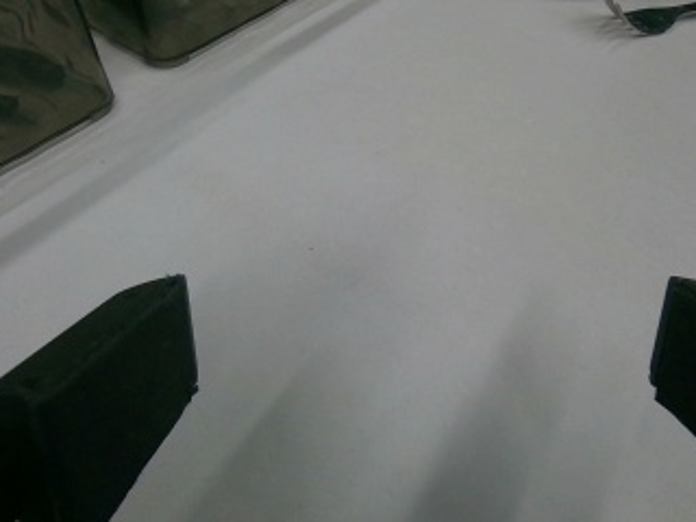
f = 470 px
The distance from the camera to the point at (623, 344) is 14 cm.
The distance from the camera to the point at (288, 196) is 17 cm.
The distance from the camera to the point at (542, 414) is 13 cm.
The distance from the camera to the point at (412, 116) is 20 cm.
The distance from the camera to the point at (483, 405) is 13 cm.
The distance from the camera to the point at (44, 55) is 15 cm.
